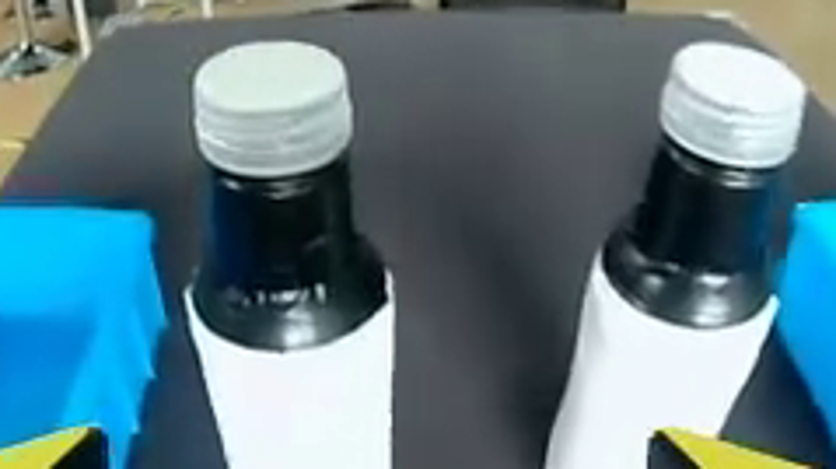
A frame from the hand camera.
**Question:** Interpolating halfway from the cap at (278, 96) toward the table bottle at (680, 306), is the new point to the right or left of where you started?
**Answer:** right

**Question:** A scan reads the image's pixels row by row starting from the top. Which does it reach first, the cap at (278, 96) or the table bottle at (680, 306)?
**Answer:** the cap

**Question:** For someone behind the camera facing the same way, is the cap at (278, 96) on their right-hand side?
**Answer:** no

**Question:** Which of the table bottle at (680, 306) or the cap at (278, 96) leaves more empty space between itself and the bottom of the image?
**Answer:** the cap

